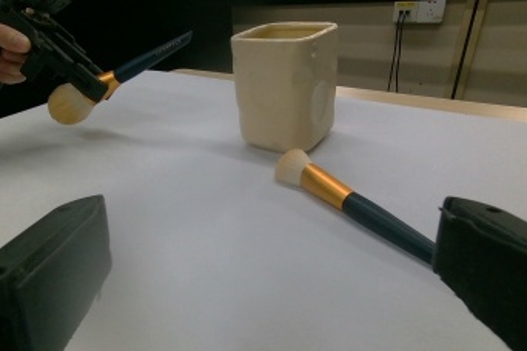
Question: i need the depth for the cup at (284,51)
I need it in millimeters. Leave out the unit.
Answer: 272

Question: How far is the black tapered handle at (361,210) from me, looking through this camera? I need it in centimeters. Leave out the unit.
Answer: 23

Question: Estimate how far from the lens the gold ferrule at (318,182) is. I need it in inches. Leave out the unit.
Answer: 10

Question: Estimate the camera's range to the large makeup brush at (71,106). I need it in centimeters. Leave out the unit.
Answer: 38

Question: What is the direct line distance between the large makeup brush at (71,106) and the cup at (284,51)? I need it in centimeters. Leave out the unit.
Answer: 25

